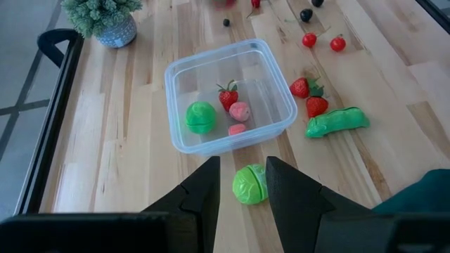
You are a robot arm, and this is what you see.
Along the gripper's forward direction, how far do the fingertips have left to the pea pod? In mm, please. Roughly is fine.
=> 211
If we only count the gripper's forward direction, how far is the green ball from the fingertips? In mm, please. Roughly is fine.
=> 237
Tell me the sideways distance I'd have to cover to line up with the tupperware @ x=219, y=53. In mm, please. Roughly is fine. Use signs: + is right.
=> -24
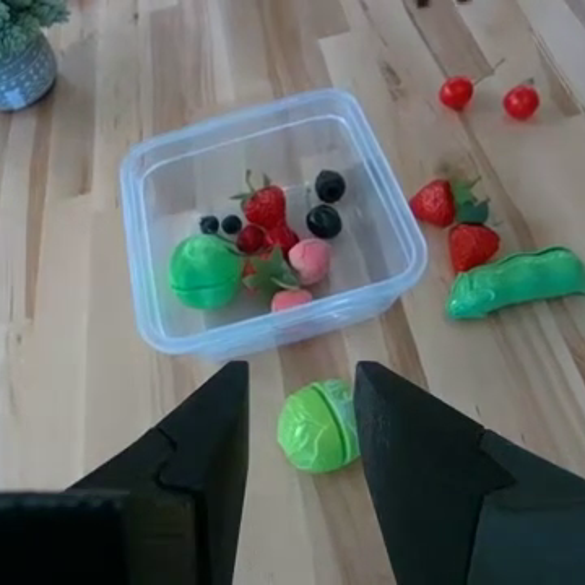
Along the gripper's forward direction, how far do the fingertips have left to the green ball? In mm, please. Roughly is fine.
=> 151
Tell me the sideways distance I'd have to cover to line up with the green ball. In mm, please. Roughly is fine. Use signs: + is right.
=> 18
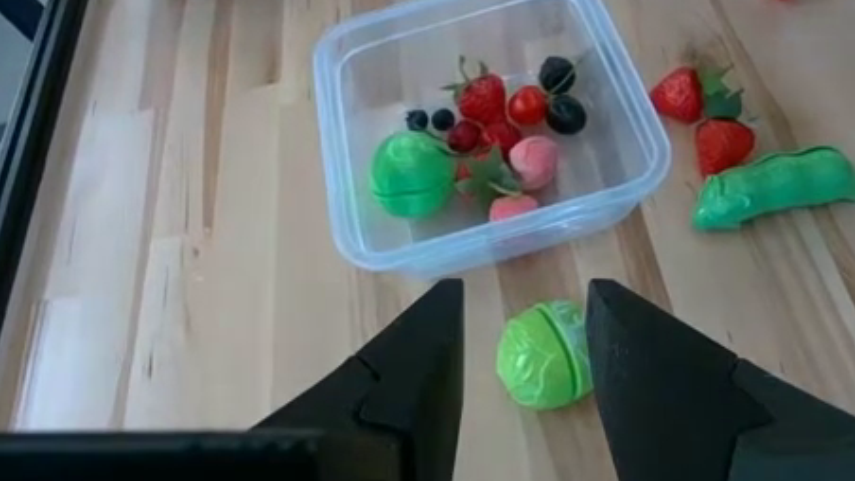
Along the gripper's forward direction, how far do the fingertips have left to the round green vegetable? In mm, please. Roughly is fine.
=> 151
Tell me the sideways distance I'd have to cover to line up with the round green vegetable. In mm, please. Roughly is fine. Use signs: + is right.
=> 18
